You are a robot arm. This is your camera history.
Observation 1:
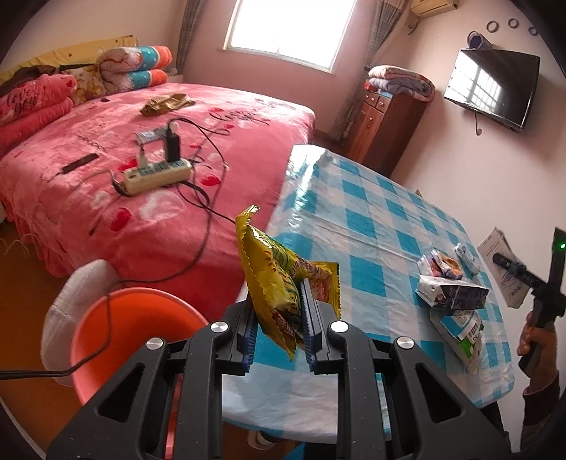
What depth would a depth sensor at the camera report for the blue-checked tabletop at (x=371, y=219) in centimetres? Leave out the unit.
37.1
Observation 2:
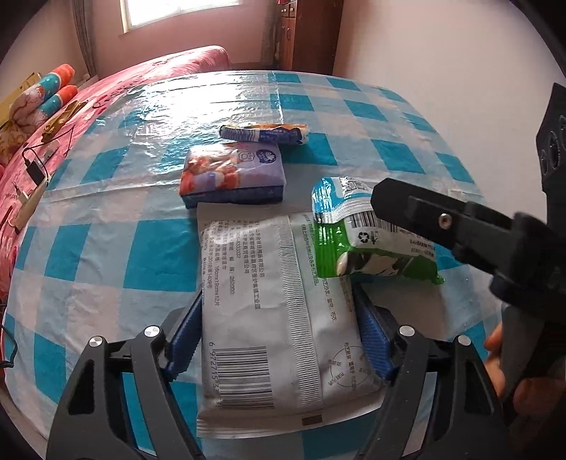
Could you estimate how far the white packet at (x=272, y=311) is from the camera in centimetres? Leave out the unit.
9.6
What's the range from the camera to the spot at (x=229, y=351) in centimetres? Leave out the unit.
8.4
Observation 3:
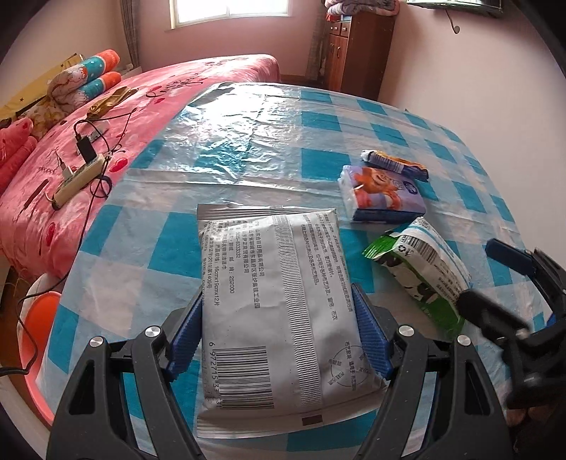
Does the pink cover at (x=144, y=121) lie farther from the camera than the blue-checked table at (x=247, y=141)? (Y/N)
Y
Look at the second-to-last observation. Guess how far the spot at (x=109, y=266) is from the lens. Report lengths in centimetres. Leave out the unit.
12.3
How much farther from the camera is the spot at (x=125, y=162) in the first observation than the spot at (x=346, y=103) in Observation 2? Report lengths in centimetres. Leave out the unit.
21.1
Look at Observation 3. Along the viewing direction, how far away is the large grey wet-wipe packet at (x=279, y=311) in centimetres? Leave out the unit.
9.7
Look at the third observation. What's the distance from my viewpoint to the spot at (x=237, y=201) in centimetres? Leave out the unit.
18.4
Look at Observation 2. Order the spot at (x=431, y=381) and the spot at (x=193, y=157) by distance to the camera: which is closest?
spot at (x=431, y=381)
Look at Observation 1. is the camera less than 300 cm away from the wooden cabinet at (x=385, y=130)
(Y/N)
Y
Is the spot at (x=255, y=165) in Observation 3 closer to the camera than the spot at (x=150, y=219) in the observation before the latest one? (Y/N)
N
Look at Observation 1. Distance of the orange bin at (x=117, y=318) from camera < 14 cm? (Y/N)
N
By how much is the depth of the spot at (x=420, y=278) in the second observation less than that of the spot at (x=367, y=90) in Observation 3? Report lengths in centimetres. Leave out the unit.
116.6
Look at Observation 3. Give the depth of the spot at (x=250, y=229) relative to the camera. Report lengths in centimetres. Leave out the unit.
12.3
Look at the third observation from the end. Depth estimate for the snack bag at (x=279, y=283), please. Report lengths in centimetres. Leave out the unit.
9.1
